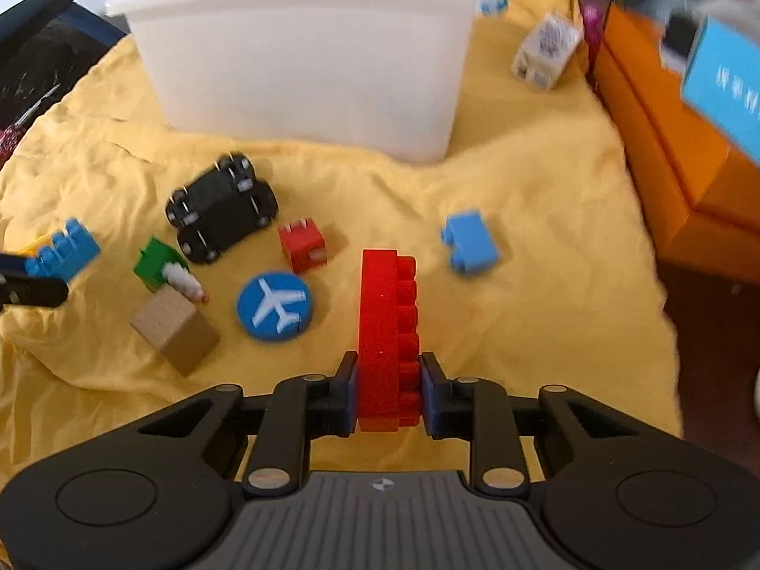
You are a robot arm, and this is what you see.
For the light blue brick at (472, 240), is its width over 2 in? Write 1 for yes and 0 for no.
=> 0
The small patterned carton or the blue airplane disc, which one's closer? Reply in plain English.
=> The blue airplane disc, it seems.
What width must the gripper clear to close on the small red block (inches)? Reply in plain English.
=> Close to 0.9 in.
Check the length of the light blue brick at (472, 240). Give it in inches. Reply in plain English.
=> Approximately 1.4 in.
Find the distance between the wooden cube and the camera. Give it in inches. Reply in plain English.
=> That's 6.4 in.
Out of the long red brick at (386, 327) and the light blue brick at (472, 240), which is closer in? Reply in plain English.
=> The long red brick is nearer the lens.
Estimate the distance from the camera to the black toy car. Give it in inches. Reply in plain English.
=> The black toy car sits about 8.7 in away.
